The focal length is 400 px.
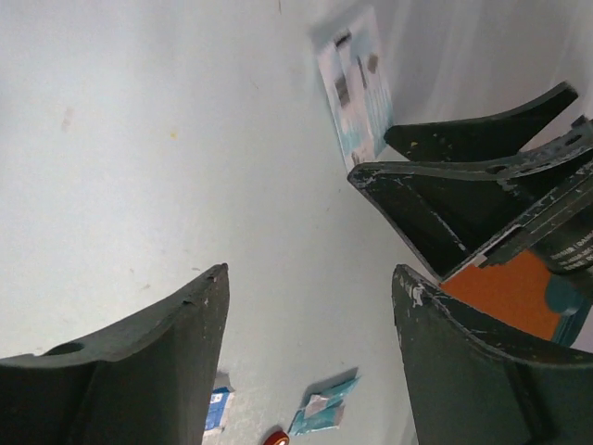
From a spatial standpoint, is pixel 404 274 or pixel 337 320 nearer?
pixel 404 274

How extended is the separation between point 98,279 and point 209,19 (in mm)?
131

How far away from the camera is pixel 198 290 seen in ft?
0.376

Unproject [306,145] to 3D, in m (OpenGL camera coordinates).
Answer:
(0.006, 0.048, -0.249)

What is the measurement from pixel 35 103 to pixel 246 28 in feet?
0.327

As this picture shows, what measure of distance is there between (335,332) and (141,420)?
0.286 meters

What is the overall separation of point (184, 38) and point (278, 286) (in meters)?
0.163

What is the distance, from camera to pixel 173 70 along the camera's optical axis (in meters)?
0.181

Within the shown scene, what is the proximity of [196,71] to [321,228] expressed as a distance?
13.8 centimetres

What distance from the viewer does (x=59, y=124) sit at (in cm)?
16.0

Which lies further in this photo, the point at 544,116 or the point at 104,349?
the point at 544,116

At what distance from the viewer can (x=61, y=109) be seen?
0.158 metres

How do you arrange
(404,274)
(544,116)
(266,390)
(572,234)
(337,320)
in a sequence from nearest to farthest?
(404,274)
(572,234)
(544,116)
(266,390)
(337,320)

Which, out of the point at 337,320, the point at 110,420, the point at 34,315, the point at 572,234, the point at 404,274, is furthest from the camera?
the point at 337,320

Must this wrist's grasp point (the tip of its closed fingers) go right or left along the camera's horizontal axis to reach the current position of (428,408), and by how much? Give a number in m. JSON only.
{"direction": "right", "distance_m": 0.029}

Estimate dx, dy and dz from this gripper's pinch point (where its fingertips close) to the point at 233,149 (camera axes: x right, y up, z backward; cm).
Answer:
(-3.8, 5.8, -6.7)

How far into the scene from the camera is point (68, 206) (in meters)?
0.172

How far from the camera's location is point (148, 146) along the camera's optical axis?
18.6 cm

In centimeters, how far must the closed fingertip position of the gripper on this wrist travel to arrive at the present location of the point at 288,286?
13.8

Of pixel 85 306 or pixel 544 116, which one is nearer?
pixel 85 306

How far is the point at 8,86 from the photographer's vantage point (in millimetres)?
146

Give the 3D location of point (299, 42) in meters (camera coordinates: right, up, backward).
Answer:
(0.002, 0.099, -0.220)

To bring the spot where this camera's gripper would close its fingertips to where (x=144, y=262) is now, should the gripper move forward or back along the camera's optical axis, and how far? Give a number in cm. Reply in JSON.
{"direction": "forward", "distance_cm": 5.5}

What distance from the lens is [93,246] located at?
184 mm

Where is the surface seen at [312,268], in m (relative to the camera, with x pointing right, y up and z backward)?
(0.012, -0.034, -0.294)

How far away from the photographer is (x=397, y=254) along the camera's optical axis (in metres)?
0.372

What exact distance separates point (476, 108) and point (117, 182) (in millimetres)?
336
